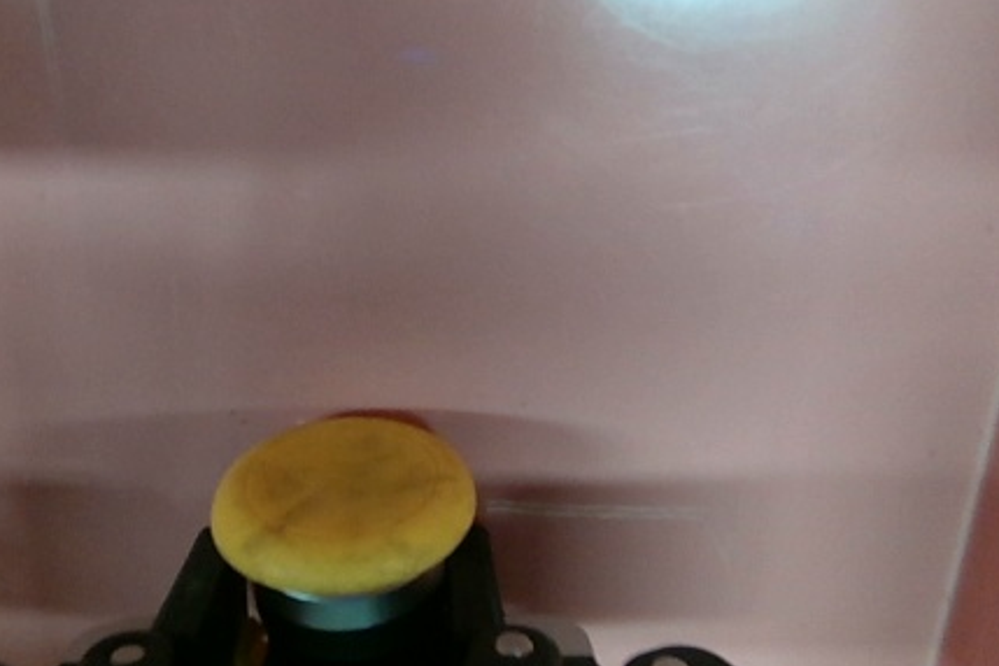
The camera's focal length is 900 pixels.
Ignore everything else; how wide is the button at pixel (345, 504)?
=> 39 millimetres
